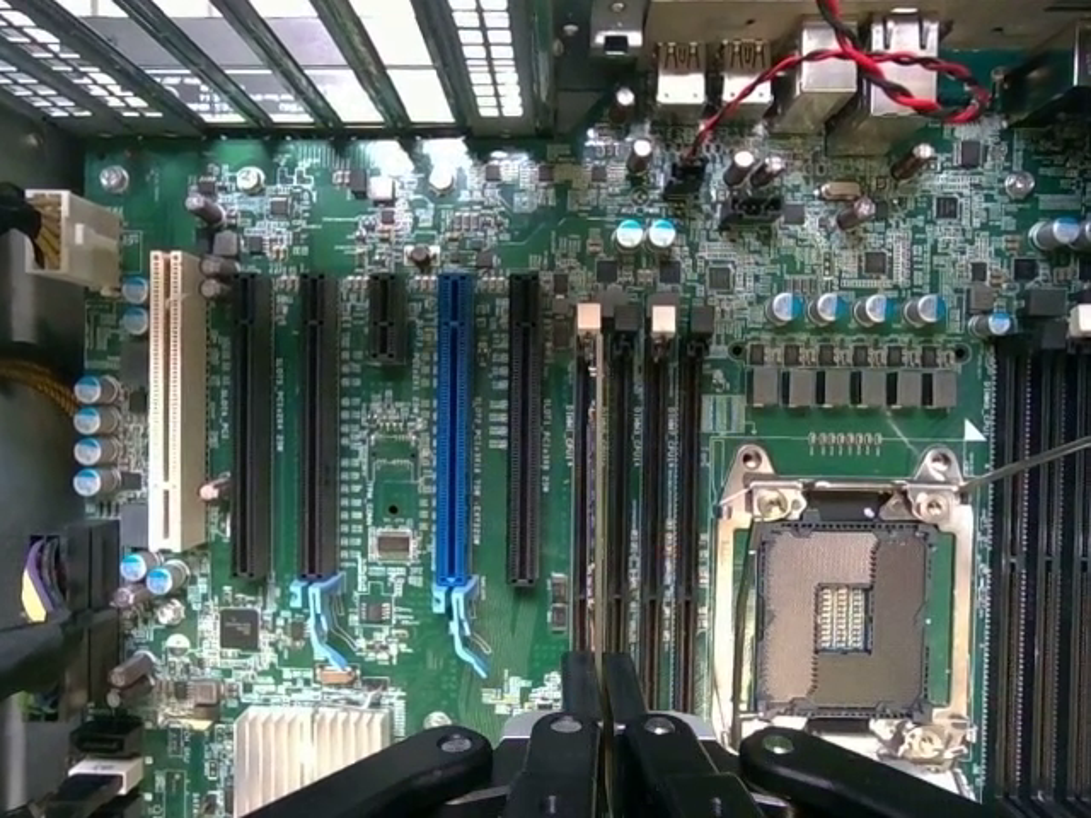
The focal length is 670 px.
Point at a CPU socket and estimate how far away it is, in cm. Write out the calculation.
Location: (844, 614)
Edges: (717, 603), (974, 608)
Size in pixels = sqrt((974 - 717)^2 + (608 - 603)^2) = 257 px
Actual size: about 7.8 cm
Depth = focal length * actual size / size in pixels = 670 * 7.8 / 257 = 20.3 cm
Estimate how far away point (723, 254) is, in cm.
20.0
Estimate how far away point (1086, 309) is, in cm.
17.9
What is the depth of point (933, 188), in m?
0.198
